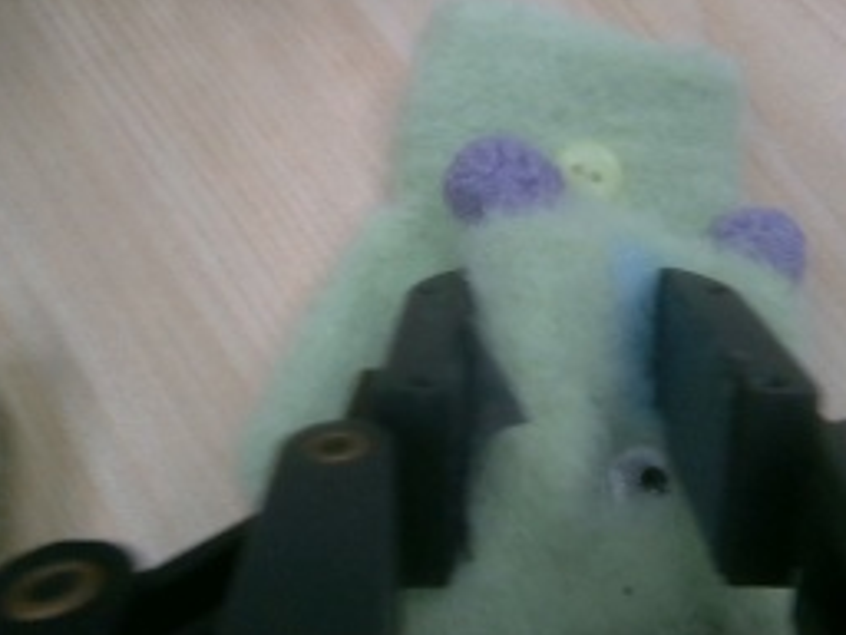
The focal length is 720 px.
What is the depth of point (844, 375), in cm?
12.0
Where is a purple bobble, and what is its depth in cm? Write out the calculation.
Pixel: (500, 176)
Edges: (443, 188), (549, 163)
Span in pixels = √((549 − 443)² + (188 − 163)²) = 109 px
Physical span ≈ 1.3 cm
Distance from the camera = focal length × physical span / span in pixels = 720 × 1.3 / 109 = 8.6 cm
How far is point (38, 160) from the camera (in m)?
0.13
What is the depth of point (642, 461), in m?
0.08
